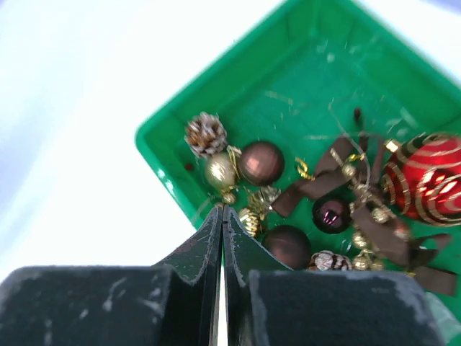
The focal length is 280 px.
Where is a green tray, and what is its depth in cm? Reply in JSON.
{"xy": [319, 54], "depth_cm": 31.4}
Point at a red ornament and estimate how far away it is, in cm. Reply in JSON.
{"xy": [421, 178], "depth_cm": 21.5}
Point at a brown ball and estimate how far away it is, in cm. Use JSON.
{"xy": [261, 161], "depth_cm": 26.7}
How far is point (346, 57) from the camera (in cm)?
30.4
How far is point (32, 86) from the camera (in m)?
0.397
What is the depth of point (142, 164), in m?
0.339
